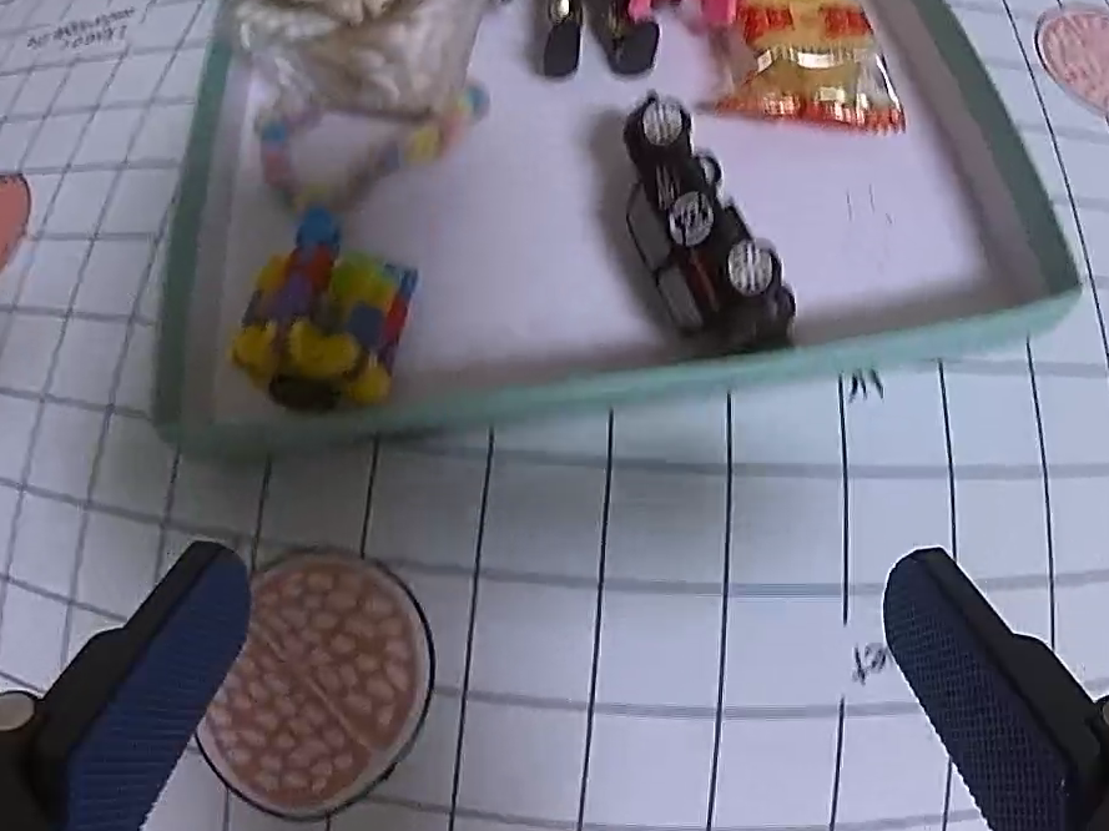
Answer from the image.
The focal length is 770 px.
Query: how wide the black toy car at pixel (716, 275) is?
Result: 2.5 centimetres
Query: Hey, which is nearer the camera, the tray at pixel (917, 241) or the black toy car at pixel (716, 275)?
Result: the black toy car
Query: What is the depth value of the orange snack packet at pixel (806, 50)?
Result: 20.2 centimetres
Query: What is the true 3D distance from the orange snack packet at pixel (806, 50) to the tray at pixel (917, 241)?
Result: 6.3 centimetres
